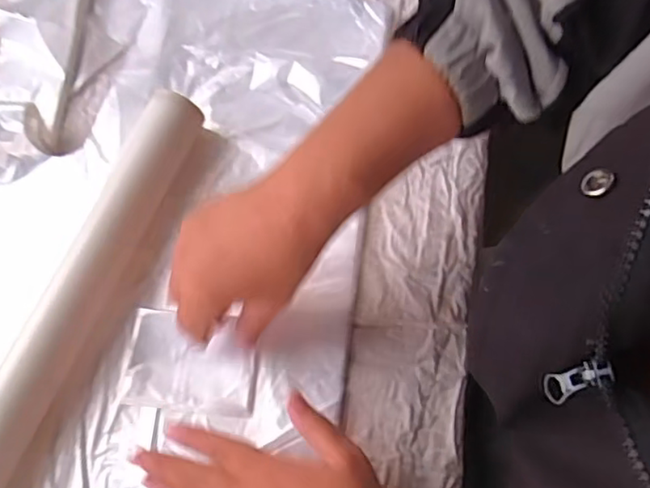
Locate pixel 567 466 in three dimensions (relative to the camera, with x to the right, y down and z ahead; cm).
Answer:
(10.2, 9.3, 25.4)

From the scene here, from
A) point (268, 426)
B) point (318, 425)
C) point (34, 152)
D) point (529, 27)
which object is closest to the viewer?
point (529, 27)

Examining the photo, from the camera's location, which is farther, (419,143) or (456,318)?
(456,318)

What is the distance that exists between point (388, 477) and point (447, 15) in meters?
0.272

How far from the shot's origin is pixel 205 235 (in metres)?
0.341

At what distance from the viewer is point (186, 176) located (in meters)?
0.462

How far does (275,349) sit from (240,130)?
0.169 metres

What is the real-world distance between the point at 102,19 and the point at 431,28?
318 mm

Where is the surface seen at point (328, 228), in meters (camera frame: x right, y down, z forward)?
(0.002, -0.008, 0.337)

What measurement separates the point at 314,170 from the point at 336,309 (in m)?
0.127

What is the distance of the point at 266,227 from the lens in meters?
0.334

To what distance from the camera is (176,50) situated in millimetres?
502

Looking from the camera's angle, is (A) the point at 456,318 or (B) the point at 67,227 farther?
(B) the point at 67,227

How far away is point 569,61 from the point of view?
1.058 ft

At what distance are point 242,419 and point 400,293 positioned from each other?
0.445 feet

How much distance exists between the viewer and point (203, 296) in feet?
1.135

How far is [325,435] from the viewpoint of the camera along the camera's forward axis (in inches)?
14.20

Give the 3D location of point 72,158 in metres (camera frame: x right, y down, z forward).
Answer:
(-0.187, -0.062, 0.481)

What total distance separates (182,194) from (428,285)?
0.614 feet

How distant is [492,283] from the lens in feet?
0.744

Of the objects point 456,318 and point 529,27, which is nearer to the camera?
point 529,27

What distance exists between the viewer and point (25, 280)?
0.463 meters

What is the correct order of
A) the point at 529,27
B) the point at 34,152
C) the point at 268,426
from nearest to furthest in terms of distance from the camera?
the point at 529,27, the point at 268,426, the point at 34,152
